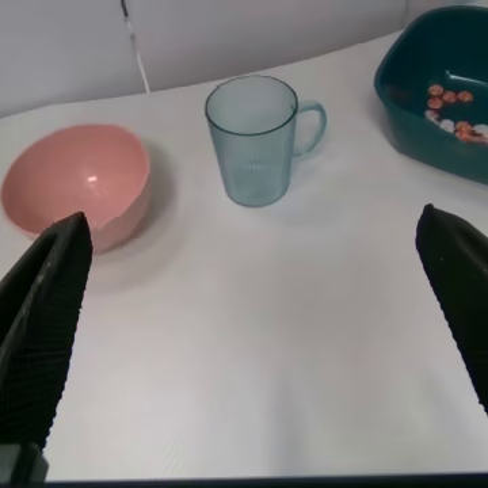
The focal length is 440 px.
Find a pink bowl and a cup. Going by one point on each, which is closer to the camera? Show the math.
Pink bowl: pixel (76, 180), depth ≈ 49.1 cm
Cup: pixel (255, 140), depth ≈ 37.8 cm
Compare the depths: 37.8 < 49.1
Answer: cup
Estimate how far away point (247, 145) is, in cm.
38.6
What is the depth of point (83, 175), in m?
0.492
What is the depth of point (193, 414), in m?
0.352
